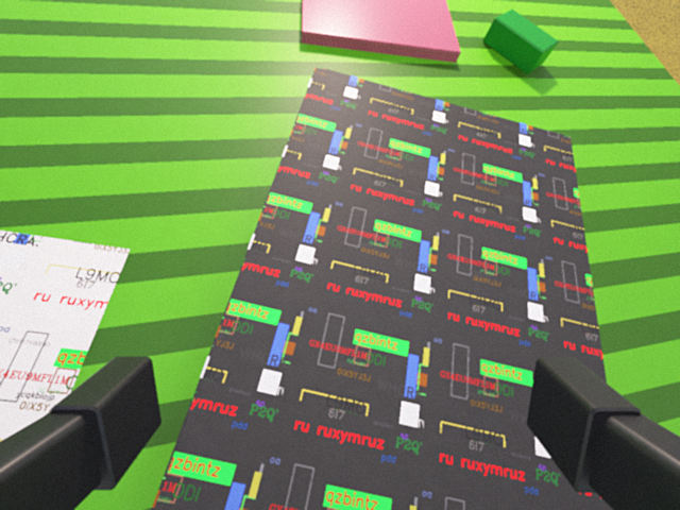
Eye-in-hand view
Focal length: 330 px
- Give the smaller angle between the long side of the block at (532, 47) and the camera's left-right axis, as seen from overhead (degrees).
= 47
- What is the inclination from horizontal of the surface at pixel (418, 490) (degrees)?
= 0
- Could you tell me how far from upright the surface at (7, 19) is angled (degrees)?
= 90
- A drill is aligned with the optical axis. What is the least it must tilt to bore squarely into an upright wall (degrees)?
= 64
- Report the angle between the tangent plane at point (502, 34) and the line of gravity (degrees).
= 0
